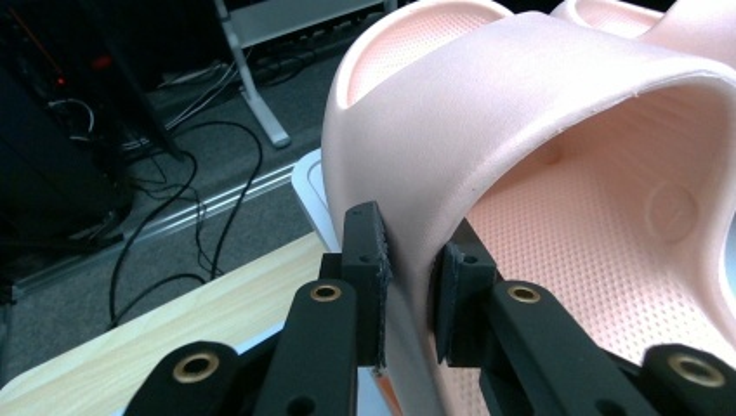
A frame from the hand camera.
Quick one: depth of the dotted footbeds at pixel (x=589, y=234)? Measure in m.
approx. 0.181 meters
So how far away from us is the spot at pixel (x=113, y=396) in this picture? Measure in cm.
approx. 33.4 centimeters
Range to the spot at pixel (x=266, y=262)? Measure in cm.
approx. 40.9 centimeters
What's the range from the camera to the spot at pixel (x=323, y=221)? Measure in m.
approx. 0.194 meters
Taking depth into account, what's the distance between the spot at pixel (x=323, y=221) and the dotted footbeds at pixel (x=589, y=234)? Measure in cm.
approx. 13.0 centimeters
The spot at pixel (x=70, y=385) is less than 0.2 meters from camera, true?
nope
